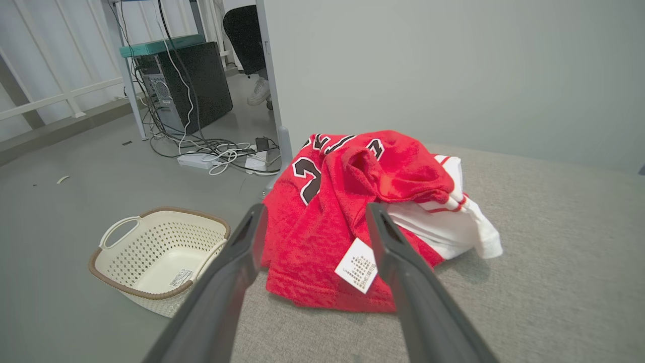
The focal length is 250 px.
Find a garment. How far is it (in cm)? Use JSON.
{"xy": [352, 170], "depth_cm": 19.6}
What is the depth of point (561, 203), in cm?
27.6
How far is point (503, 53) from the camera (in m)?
0.520
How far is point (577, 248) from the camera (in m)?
0.221
